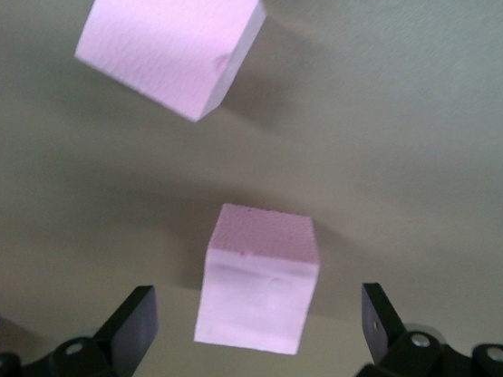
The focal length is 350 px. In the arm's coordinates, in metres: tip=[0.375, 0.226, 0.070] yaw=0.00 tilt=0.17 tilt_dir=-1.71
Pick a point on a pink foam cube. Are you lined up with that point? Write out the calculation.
Pink foam cube: pixel (258, 292)
Where the gripper would land: (262, 266)
Error right in the image ≈ -0.003 m
Error up in the image ≈ -0.015 m
Image right, in the arm's axes = (cos(yaw), sin(yaw)) = (cos(0.00), sin(0.00)) = (1.000, 0.000)
Image up, in the arm's axes = (-sin(yaw), cos(yaw)) = (0.000, 1.000)
Move = error right · image right + error up · image up = -0.003 · (1.000, 0.000) + (-0.015) · (0.000, 1.000) = (-0.003, -0.015) m
Target = tip + move = (0.375, 0.226) + (-0.003, -0.015) = (0.372, 0.211) m
Length of the move = √((-0.003)² + (-0.015)²) = 0.015 m
Lined up (within 0.02 m)? 0.015 < 0.02, so yes
